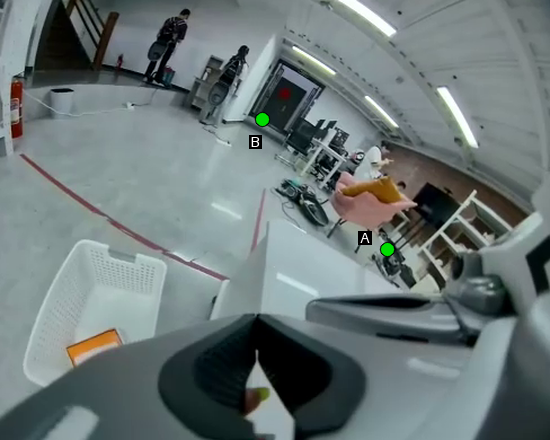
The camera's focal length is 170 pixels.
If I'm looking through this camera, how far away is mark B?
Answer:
Mark B sits about 19.1 ft away.
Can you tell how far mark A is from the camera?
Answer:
Roughly 10.3 ft from the viewpoint.
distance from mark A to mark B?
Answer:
~18.9 ft
